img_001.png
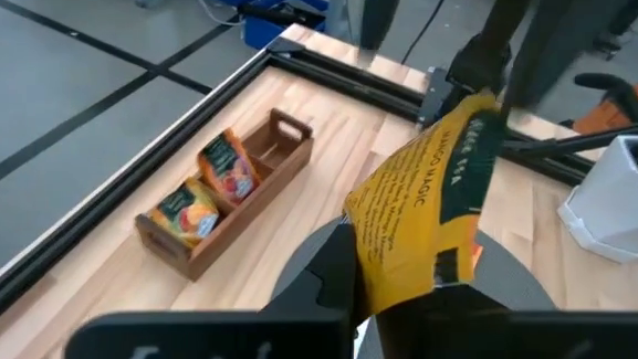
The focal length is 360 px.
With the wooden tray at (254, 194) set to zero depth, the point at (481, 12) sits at two hundred ninety-five centimetres.
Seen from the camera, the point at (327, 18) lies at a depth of two hundred twenty-four centimetres.
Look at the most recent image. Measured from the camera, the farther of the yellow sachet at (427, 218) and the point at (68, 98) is the point at (68, 98).
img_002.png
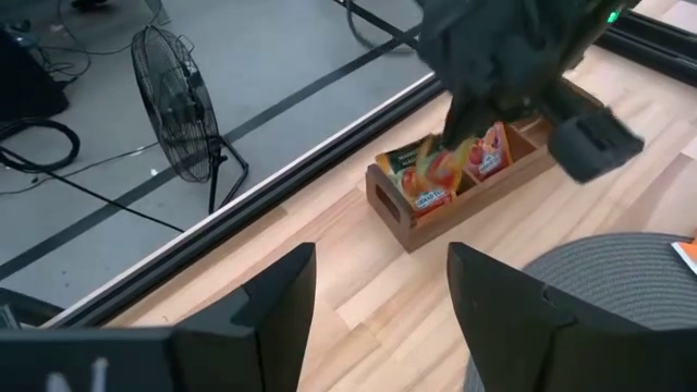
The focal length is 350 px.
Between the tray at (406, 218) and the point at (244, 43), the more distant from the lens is the point at (244, 43).
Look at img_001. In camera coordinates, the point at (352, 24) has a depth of two hundred sixty-three centimetres.
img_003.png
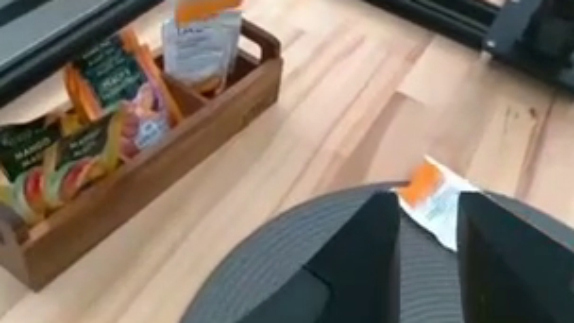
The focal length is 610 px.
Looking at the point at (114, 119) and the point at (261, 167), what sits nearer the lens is the point at (114, 119).
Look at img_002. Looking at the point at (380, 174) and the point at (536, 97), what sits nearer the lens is the point at (536, 97).
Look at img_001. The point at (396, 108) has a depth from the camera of sixty-six centimetres.
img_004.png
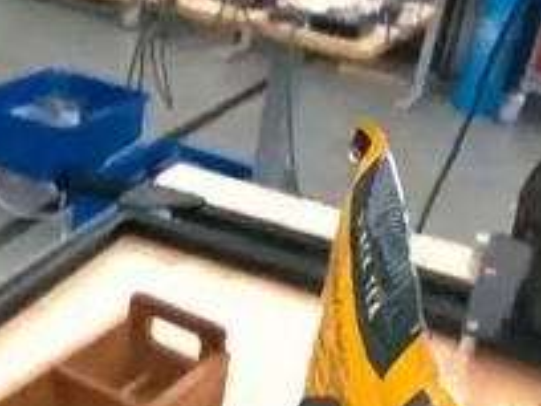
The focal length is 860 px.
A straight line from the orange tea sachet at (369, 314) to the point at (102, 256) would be sixty-five centimetres long.
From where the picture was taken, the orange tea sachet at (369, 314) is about nine centimetres away.
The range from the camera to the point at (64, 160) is two hundred eighty-seven centimetres.
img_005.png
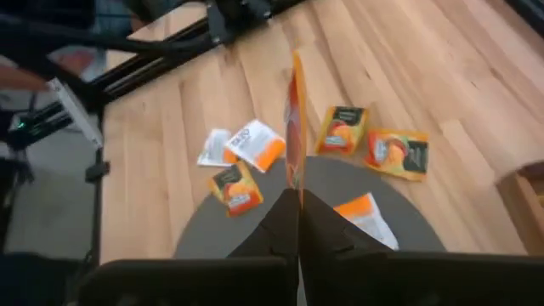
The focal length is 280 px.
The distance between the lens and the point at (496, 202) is thirty centimetres.
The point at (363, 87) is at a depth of forty-one centimetres.
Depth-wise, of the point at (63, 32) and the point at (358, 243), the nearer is the point at (358, 243).
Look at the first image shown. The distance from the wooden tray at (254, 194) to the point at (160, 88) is one hundred seventy-two centimetres.
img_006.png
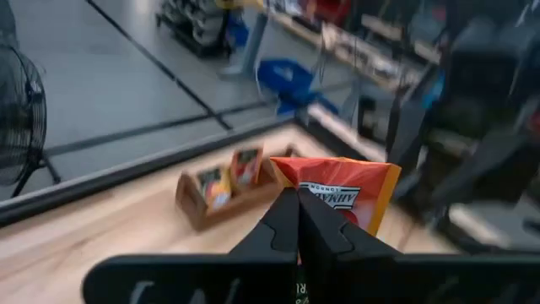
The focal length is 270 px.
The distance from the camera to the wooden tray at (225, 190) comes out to forty-five centimetres.
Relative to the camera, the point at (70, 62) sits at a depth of two hundred nine centimetres.
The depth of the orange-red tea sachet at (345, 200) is twelve centimetres.
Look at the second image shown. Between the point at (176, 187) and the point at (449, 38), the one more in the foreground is the point at (449, 38).
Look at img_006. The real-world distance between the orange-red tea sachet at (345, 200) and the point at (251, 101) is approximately two hundred sixty centimetres.
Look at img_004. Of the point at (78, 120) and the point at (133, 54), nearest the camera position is the point at (78, 120).
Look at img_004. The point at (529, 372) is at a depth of sixty-six centimetres.
